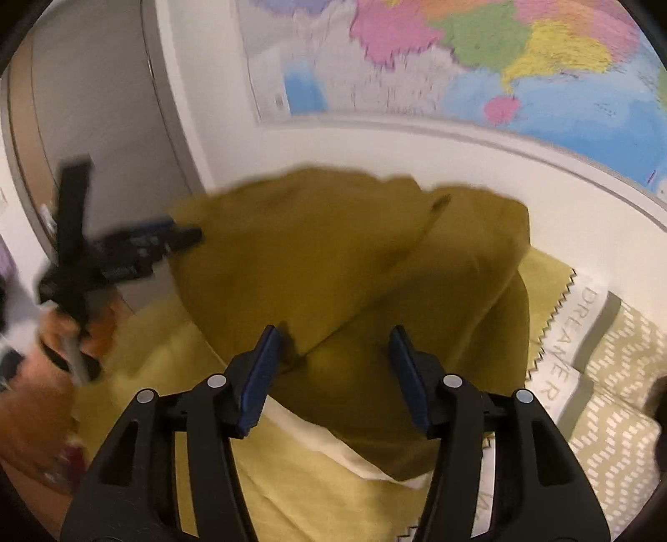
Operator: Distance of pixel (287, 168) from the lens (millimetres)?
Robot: about 506 mm
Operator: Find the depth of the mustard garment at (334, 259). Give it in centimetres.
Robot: about 13.4 cm
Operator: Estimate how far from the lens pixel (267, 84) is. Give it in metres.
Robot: about 0.384 m
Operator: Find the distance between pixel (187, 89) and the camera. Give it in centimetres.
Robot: about 72.6 cm
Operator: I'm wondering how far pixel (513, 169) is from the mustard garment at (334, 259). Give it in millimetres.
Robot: about 190 mm
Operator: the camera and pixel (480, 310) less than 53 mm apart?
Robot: no
